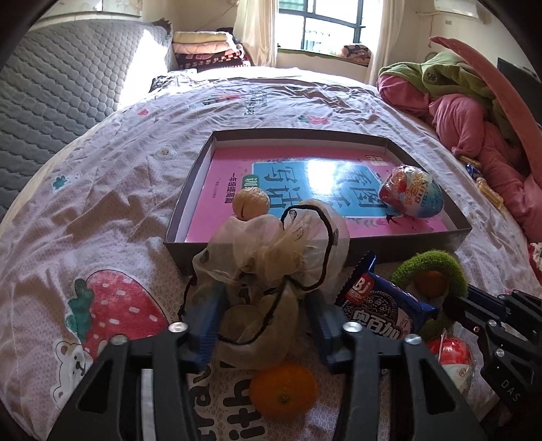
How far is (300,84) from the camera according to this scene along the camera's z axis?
0.671 m

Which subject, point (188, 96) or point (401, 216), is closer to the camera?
point (401, 216)

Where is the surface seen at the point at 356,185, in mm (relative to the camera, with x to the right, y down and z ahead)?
(110, -59, 238)

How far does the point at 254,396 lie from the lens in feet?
0.290

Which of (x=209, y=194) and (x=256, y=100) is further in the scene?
(x=256, y=100)

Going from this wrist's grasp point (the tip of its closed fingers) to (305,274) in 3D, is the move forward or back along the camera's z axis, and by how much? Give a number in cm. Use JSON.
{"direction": "back", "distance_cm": 3.2}

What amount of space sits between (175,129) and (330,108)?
404 mm

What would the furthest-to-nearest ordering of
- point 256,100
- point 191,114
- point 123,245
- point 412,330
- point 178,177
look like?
1. point 256,100
2. point 191,114
3. point 178,177
4. point 123,245
5. point 412,330

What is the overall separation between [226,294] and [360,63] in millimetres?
3216

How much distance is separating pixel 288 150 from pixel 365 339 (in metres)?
0.281

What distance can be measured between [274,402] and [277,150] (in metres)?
0.299

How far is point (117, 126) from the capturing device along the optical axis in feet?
1.286

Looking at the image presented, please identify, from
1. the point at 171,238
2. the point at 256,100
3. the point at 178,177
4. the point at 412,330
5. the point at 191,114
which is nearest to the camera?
the point at 412,330

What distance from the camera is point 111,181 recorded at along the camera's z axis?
0.746 feet

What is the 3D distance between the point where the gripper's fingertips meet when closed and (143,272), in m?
0.101

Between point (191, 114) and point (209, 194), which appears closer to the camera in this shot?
point (209, 194)

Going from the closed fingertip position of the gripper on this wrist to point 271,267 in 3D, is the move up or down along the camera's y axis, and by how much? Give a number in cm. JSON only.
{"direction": "up", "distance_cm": 1.9}

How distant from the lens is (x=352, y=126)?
1.350 ft

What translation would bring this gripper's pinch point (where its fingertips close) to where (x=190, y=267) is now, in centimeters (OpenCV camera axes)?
(-5.9, -0.8, 2.0)

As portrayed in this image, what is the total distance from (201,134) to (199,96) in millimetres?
308

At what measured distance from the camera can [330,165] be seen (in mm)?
268

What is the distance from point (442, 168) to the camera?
322 millimetres

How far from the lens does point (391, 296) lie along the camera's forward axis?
102 millimetres

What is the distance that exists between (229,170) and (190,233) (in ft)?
0.367

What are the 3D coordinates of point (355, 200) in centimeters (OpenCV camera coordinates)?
(9.6, -3.5, 21.5)

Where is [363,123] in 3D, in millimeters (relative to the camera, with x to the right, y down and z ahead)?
(239, -272, 430)

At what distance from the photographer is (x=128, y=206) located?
0.209 meters
